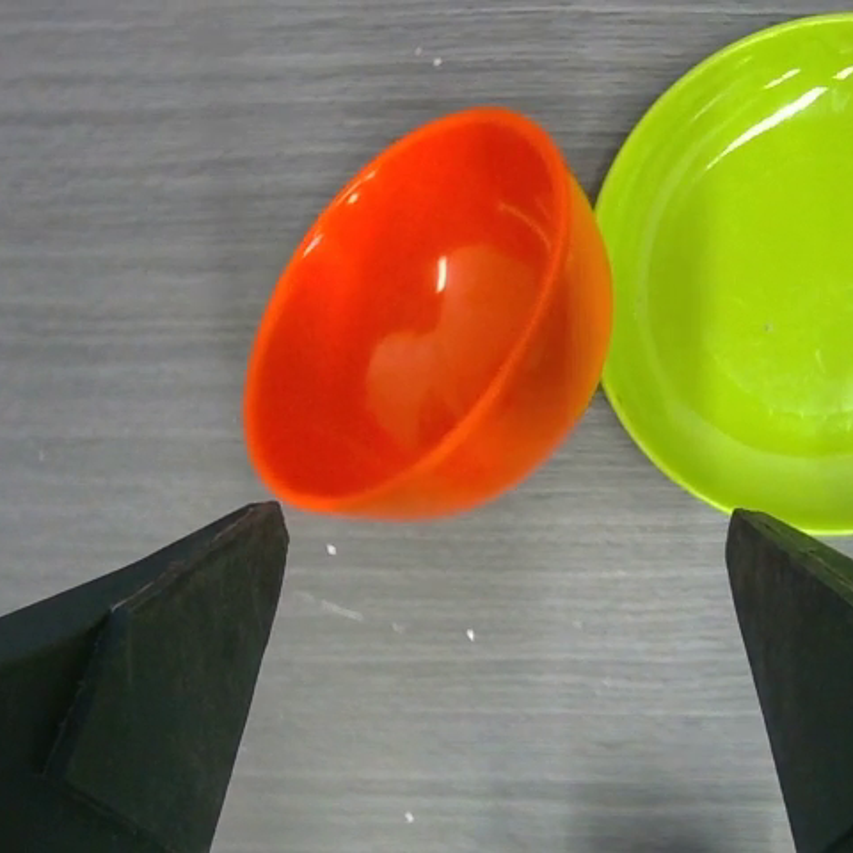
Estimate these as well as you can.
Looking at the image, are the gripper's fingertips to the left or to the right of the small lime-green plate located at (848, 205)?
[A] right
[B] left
B
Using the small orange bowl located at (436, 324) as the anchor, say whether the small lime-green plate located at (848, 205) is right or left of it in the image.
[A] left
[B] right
B
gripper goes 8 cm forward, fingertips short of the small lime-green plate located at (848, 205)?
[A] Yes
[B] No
A
